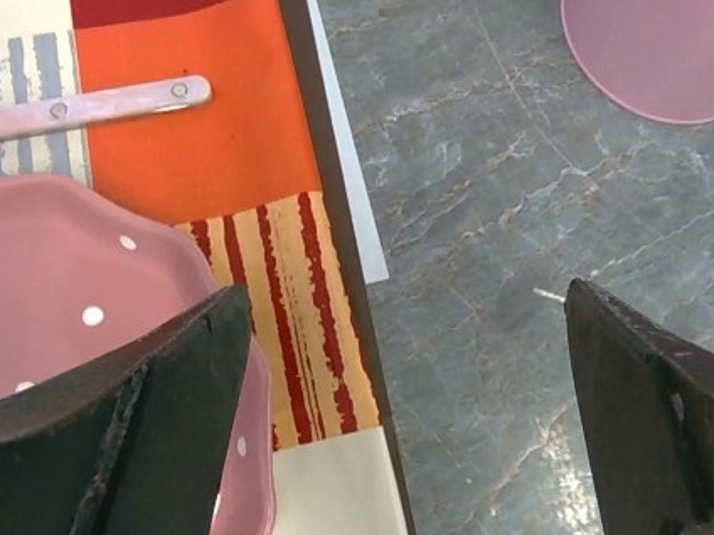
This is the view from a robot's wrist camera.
The depth of the spot at pixel x=332, y=401 is 24.8 centimeters.
The camera sees the spot at pixel x=37, y=270 at a depth of 24.8 centimeters.
The distance separating the spot at pixel x=221, y=111 and the spot at pixel x=369, y=374 is roughly 12.2 centimeters.
The direct distance between the spot at pixel x=692, y=31 and the spot at pixel x=332, y=401 works out to 19.3 centimeters.
The additional distance from the camera to the spot at pixel x=221, y=111, beyond the spot at pixel x=692, y=31, is 4.1 centimeters.
The spot at pixel x=108, y=145 sits 26.8 centimeters from the camera.
The camera sees the spot at pixel x=369, y=374 at a depth of 24.9 centimeters.
